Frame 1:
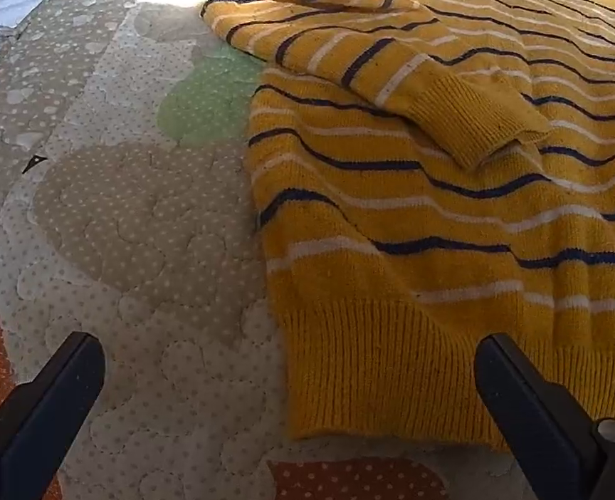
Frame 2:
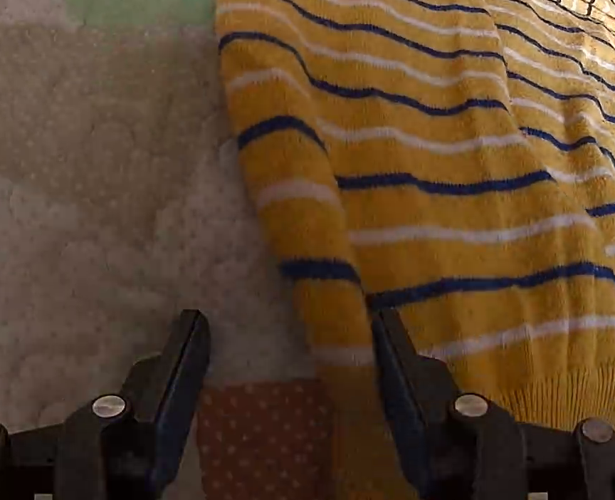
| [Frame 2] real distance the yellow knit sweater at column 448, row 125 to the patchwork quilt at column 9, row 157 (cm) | 16.3 |
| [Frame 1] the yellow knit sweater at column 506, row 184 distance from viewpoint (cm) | 17.9 |
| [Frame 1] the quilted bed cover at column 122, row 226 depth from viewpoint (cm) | 16.7 |
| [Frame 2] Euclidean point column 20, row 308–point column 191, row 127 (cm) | 8.2 |
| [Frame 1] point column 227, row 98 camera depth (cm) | 22.0 |
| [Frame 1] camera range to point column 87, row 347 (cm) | 9.7 |
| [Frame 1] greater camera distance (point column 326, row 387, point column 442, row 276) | point column 442, row 276 |
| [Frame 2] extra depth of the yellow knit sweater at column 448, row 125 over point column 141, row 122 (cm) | 3.2 |
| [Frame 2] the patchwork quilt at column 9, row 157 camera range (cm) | 11.3 |
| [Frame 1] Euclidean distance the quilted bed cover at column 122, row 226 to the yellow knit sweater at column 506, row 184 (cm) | 16.6 |
